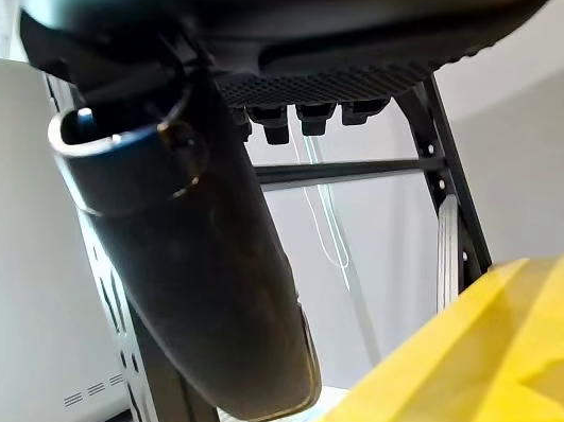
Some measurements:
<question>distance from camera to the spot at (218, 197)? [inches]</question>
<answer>2.2 in</answer>
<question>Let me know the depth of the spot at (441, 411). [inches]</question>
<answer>4.0 in</answer>
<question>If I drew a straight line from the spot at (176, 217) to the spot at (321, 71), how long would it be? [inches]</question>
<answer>1.5 in</answer>
